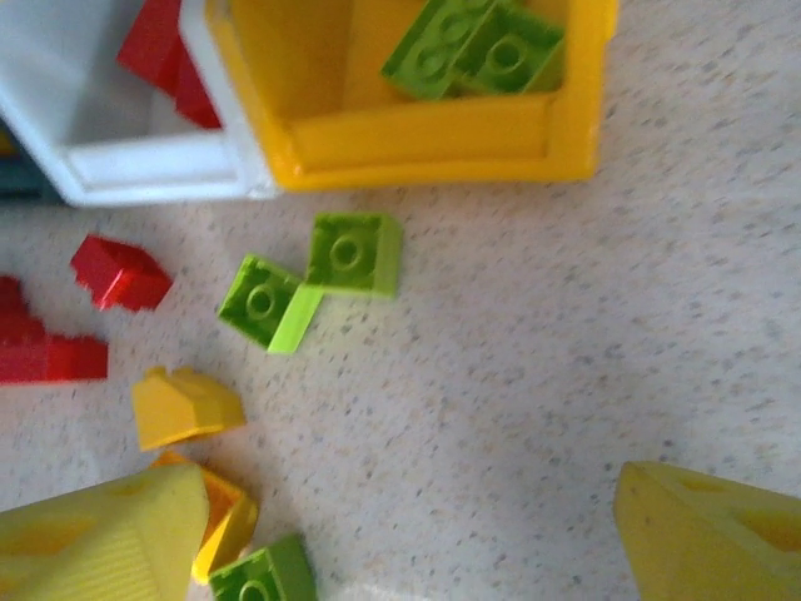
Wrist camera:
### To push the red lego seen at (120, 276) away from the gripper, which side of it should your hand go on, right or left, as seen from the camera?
right

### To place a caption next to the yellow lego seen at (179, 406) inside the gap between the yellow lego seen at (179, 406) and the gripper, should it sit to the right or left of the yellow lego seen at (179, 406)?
right

